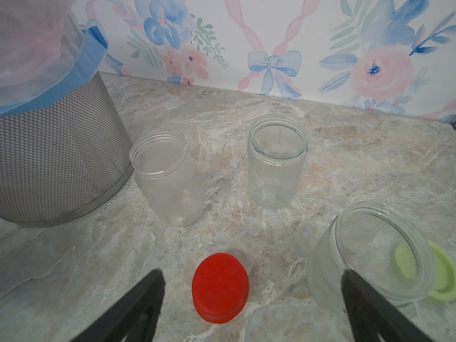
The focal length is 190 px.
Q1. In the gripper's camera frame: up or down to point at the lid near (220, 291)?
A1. Down.

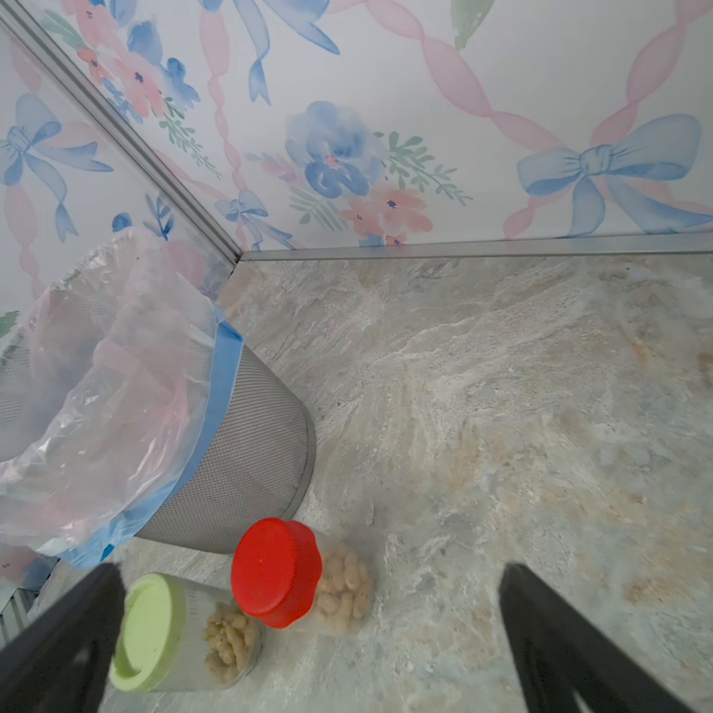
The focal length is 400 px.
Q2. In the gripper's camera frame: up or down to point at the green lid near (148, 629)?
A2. Down.

